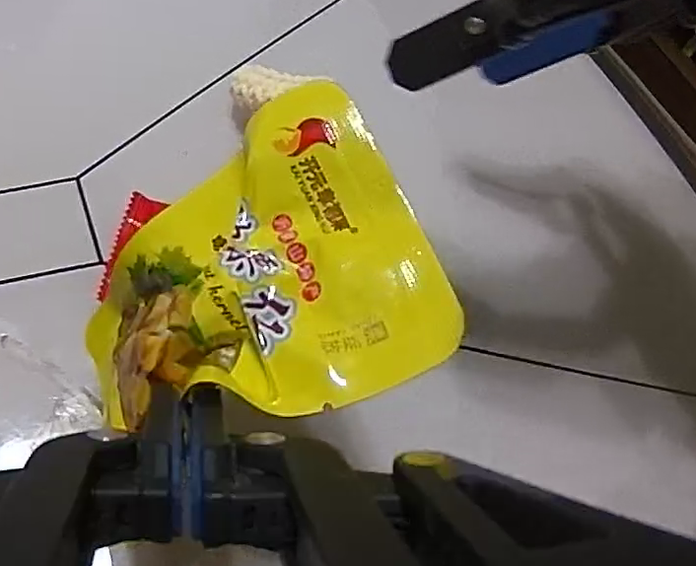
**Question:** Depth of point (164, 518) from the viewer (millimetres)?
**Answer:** 100 mm.

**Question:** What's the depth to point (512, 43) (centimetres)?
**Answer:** 20.0 cm.

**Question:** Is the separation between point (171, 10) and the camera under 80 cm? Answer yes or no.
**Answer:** Yes.

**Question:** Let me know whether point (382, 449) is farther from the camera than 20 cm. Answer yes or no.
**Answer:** Yes.

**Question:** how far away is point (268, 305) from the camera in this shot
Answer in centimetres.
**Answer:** 15.9 cm.

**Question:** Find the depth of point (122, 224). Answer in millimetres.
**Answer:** 272 mm.

